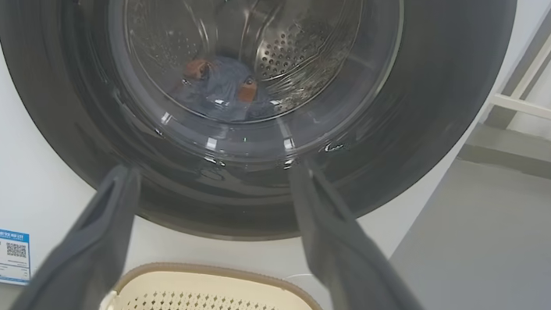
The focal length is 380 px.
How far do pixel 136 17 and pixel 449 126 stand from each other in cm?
33.9

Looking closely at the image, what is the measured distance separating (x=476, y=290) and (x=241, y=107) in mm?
679

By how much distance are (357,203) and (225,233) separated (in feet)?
0.501

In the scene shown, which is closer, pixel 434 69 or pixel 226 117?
pixel 434 69

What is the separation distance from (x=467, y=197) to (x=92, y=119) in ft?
3.681

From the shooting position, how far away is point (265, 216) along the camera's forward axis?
1.470 feet

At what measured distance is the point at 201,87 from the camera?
0.479 meters

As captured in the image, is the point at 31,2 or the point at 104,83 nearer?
the point at 31,2

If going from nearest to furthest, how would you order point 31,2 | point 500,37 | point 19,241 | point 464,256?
point 31,2 < point 500,37 < point 19,241 < point 464,256

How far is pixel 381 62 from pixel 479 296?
2.223 feet

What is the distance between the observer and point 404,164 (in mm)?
430

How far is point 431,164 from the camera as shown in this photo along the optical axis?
1.413ft

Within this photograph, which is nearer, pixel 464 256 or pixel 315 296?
pixel 315 296

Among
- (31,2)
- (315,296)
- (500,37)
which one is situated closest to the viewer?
(31,2)

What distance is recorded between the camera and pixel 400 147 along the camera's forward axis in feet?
1.387

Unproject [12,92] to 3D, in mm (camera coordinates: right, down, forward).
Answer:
(-277, -63, 365)

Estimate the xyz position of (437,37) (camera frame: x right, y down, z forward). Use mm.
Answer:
(151, -110, 367)

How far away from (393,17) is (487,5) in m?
0.077

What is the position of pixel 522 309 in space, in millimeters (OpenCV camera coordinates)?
(500, 312, 878)

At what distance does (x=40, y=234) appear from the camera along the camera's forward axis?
48.4cm

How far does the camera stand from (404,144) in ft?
1.380

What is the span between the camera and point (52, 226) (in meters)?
0.478

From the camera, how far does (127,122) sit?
392 millimetres
